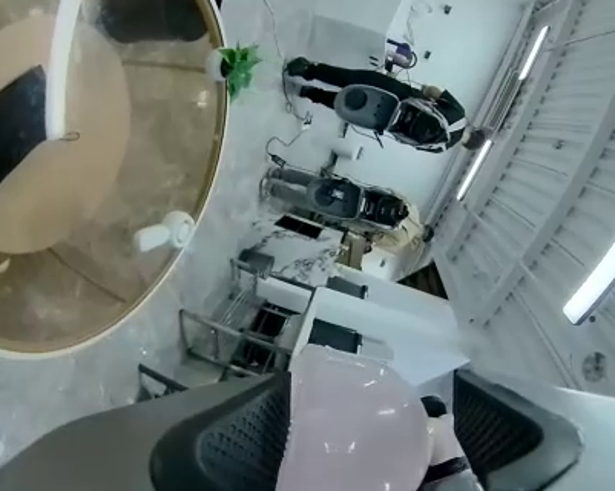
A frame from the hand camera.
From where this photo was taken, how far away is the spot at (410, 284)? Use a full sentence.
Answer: The distance from the camera to the spot at (410, 284) comes out to 4.24 m.
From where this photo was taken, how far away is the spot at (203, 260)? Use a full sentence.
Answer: The distance from the camera to the spot at (203, 260) comes out to 1.55 m.
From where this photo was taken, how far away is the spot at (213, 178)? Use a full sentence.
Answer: The distance from the camera to the spot at (213, 178) comes out to 0.59 m.
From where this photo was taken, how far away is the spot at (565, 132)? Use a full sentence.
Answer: The distance from the camera to the spot at (565, 132) comes out to 1.62 m.
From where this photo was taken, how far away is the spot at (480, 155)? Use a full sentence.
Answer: The distance from the camera to the spot at (480, 155) comes out to 3.16 m.
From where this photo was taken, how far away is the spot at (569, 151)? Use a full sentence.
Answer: The distance from the camera to the spot at (569, 151) comes out to 1.52 m.
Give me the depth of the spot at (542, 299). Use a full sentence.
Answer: Relative to the camera, the spot at (542, 299) sits at a depth of 1.51 m.
